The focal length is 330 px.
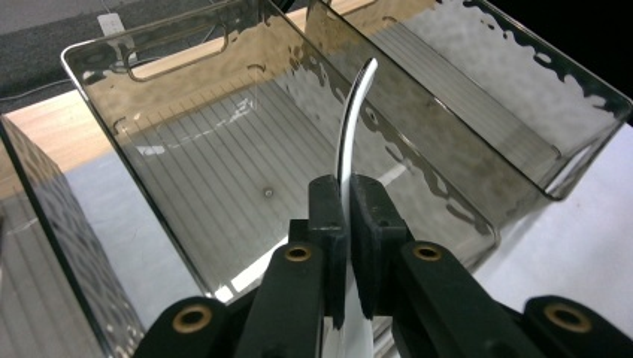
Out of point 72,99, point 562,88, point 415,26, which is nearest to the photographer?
point 72,99

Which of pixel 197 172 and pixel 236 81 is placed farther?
pixel 236 81

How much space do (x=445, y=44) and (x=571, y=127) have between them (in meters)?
0.16

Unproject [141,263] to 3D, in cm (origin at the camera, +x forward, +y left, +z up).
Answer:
(22.3, 12.1, -5.8)

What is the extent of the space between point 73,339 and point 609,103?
44.5cm

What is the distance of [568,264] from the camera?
0.28 metres

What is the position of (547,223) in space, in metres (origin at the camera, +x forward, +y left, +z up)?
(0.293, -0.210, -0.040)

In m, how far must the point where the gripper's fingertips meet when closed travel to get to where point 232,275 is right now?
0.15

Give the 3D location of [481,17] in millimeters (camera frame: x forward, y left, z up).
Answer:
(326, -167, 165)

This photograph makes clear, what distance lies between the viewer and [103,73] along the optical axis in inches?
9.31

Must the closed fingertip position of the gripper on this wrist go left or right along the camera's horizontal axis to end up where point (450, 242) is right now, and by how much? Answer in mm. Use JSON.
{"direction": "right", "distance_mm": 85}

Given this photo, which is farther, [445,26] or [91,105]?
[445,26]

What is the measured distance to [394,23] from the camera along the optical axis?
0.40 meters

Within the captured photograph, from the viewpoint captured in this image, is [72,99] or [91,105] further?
[72,99]

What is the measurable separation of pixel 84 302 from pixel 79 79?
0.16 metres

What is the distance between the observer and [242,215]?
0.821ft

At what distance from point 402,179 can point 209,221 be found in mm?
147

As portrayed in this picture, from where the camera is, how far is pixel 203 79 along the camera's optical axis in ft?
0.97

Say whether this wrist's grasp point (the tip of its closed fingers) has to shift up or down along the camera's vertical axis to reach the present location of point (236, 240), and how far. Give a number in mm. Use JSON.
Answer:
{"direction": "down", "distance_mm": 38}

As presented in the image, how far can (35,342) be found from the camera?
0.19 meters

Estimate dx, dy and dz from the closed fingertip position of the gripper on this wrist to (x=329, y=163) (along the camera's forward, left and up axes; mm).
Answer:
(172, -2, 22)

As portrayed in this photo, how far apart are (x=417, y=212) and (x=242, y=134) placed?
0.527ft

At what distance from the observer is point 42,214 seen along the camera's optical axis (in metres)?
0.16

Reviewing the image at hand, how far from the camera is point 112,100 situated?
0.26 metres

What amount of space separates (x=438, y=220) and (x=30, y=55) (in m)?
1.48

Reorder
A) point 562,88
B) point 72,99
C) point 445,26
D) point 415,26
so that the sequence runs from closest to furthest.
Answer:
point 72,99, point 562,88, point 445,26, point 415,26

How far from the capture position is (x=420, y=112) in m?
0.26
